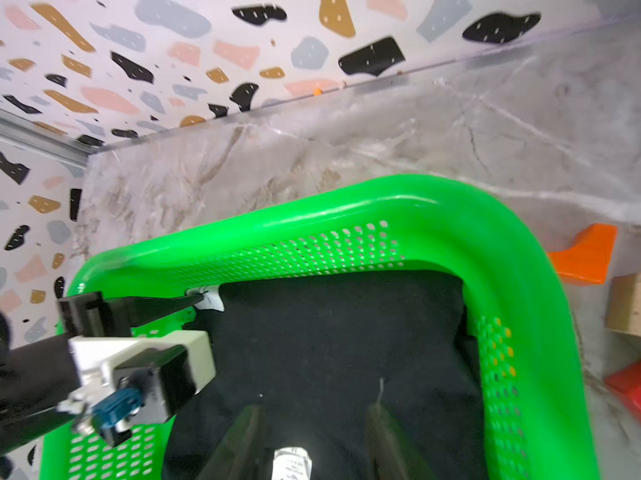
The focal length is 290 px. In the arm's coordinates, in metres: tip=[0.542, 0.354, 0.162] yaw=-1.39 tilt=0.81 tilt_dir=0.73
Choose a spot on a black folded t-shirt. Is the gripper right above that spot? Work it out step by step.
Black folded t-shirt: at (333, 347)
Spot straight below the gripper: (394, 373)
Error right in the picture ≈ -0.042 m
Error up in the picture ≈ 0.013 m
Picture right, in the arm's axes = (cos(yaw), sin(yaw)) = (cos(-1.39), sin(-1.39)) = (0.180, -0.984)
Picture up, in the arm's axes = (-sin(yaw), cos(yaw)) = (0.984, 0.180)
Move = error right × picture right + error up × picture up = -0.042 × (0.180, -0.984) + 0.013 × (0.984, 0.180) = (0.005, 0.044) m
Target = tip + move = (0.542, 0.354) + (0.005, 0.044) = (0.547, 0.398) m
Length of the move = √(0.005² + 0.044²) = 0.044 m
Lined up (within 0.02 m)? 0.044 ≥ 0.02, so no
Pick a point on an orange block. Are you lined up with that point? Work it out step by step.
Orange block: at (583, 258)
Spot straight below the gripper: (394, 373)
Error right in the picture ≈ 0.101 m
Error up in the picture ≈ 0.062 m
Picture right, in the arm's axes = (cos(yaw), sin(yaw)) = (cos(-1.39), sin(-1.39)) = (0.180, -0.984)
Picture up, in the arm's axes = (-sin(yaw), cos(yaw)) = (0.984, 0.180)
Move = error right × picture right + error up × picture up = 0.101 × (0.180, -0.984) + 0.062 × (0.984, 0.180) = (0.079, -0.088) m
Target = tip + move = (0.542, 0.354) + (0.079, -0.088) = (0.621, 0.266) m
Length of the move = √(0.079² + (-0.088)²) = 0.118 m
Lined up (within 0.02 m)? 0.118 ≥ 0.02, so no
